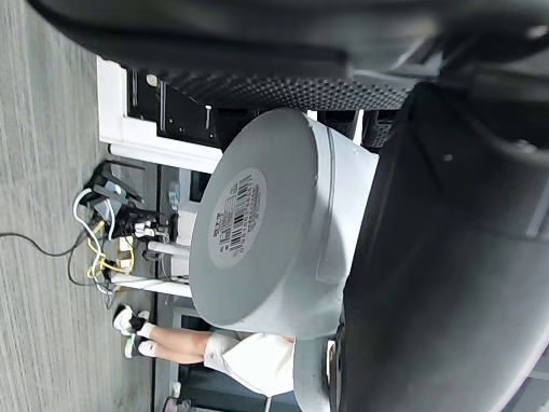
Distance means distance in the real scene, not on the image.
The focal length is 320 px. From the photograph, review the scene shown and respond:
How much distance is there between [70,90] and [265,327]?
1.392 metres

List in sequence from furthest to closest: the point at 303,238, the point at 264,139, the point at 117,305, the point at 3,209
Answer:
1. the point at 117,305
2. the point at 3,209
3. the point at 264,139
4. the point at 303,238

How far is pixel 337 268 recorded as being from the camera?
0.076 m

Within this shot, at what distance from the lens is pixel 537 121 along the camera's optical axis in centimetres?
3.7

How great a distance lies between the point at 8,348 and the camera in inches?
45.96

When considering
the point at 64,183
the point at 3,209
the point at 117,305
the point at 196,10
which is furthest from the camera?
the point at 117,305

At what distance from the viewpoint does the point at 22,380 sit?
1.260 m

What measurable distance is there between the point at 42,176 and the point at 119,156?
1.419 feet

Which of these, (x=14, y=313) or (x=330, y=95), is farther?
(x=14, y=313)

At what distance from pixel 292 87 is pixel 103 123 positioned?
1525 mm

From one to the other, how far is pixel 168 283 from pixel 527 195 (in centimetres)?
184.2

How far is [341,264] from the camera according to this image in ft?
0.252

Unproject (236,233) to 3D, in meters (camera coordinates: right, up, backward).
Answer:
(-0.011, -0.008, -0.099)

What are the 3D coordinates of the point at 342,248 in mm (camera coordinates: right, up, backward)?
(17, -10, -77)

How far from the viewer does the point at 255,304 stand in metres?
0.081

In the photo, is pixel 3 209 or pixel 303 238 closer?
pixel 303 238

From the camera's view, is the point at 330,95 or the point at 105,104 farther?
the point at 105,104

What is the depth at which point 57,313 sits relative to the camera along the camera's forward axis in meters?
1.398

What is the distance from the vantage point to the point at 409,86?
0.062 m

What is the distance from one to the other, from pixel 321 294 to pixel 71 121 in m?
1.416

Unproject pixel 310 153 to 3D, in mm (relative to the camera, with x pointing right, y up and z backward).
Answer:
(9, 14, -83)

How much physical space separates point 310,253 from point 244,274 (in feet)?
0.078

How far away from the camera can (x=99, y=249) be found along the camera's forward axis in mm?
1578
